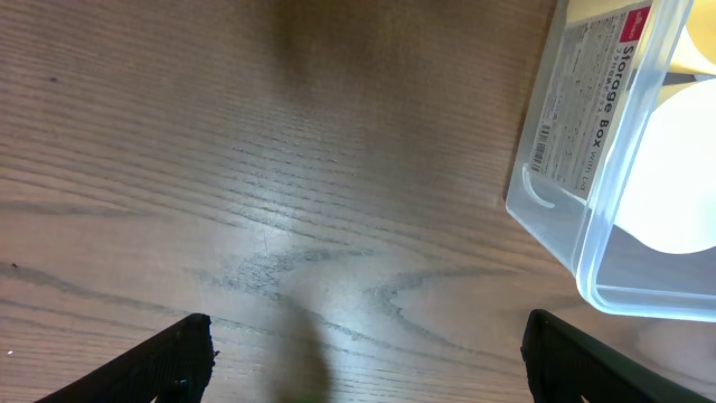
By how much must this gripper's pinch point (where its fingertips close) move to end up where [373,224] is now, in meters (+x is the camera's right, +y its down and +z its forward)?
(0.009, -0.019, 0.147)

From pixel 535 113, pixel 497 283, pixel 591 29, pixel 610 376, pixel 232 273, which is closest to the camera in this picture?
pixel 610 376

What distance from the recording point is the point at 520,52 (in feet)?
0.71

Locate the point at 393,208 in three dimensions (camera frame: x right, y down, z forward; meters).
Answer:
(0.021, 0.004, 0.240)

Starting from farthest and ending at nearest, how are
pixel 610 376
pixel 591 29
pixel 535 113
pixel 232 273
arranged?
pixel 232 273 → pixel 535 113 → pixel 591 29 → pixel 610 376

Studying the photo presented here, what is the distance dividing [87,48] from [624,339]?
0.42m

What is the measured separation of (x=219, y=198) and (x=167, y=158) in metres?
0.04

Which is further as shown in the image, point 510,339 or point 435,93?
point 510,339

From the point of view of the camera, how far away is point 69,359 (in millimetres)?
251

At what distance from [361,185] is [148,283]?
15.6 centimetres

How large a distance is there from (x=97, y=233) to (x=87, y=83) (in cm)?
9.0

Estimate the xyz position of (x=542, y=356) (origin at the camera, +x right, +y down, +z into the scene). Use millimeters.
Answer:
(43, 36, 85)

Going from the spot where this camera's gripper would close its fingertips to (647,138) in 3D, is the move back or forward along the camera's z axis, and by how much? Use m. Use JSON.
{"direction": "forward", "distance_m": 0.053}

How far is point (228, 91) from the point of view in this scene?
0.21 meters

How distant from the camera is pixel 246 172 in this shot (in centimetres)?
22.3

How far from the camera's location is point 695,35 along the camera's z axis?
13.5cm

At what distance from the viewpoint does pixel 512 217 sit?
251 millimetres

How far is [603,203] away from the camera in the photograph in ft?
0.48

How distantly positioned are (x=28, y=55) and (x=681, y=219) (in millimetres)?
333

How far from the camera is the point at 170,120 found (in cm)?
20.9

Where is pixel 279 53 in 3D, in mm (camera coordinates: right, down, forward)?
(-46, -84, 204)

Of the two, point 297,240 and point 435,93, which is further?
point 297,240

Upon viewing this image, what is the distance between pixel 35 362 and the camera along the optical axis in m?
0.25

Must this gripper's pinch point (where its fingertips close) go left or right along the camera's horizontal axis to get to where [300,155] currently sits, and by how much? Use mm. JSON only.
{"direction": "left", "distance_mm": 36}

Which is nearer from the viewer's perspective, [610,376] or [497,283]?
[610,376]

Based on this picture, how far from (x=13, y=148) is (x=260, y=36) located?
0.508ft

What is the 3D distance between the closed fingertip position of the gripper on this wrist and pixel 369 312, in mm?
174
